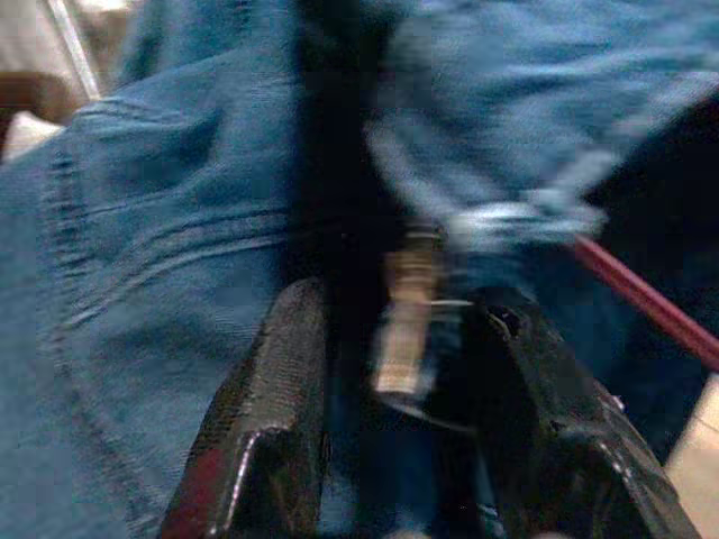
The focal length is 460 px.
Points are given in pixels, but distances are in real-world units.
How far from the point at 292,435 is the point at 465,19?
0.224 ft

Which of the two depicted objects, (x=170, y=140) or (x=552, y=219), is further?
(x=170, y=140)

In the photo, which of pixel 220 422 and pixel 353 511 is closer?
pixel 220 422

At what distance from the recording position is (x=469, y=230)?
7.5 cm

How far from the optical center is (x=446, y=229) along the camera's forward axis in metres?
0.076

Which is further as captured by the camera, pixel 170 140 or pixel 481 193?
pixel 170 140

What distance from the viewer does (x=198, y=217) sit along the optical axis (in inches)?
4.12

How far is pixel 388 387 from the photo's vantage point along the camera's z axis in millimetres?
85

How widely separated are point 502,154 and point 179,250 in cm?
7.3

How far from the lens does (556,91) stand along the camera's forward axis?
0.240 ft

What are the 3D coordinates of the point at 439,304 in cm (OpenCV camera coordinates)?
(1.4, 0.6, 8.2)

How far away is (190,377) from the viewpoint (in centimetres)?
10.0

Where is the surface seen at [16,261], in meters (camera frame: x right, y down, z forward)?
(-0.095, -0.002, 0.125)

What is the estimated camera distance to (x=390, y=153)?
79 millimetres

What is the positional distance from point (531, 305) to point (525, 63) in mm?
40

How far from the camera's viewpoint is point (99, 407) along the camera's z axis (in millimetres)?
105

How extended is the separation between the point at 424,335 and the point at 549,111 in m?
0.044

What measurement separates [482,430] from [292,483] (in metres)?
0.035

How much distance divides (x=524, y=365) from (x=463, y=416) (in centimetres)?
2.5

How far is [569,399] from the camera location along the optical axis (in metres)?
0.062

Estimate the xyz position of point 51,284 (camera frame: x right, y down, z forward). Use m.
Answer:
(-0.082, 0.004, 0.119)
